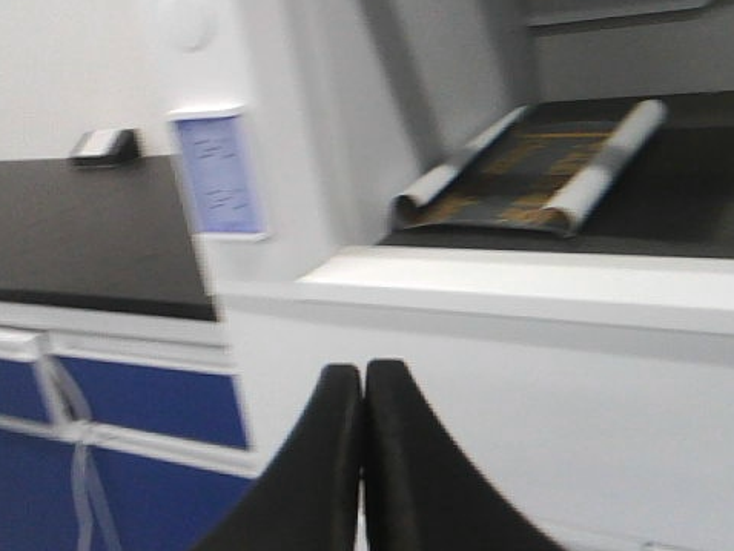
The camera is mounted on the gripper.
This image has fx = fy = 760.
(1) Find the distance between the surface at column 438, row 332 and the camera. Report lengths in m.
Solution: ~0.630 metres
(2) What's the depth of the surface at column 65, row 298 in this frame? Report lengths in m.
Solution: ~1.022 metres
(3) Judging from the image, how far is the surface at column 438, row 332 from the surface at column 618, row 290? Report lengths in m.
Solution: ~0.150 metres
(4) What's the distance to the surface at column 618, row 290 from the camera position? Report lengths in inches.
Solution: ~21.6 inches
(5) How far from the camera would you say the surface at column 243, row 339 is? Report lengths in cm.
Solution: ~72.9 centimetres
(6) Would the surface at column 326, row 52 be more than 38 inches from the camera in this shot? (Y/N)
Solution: N
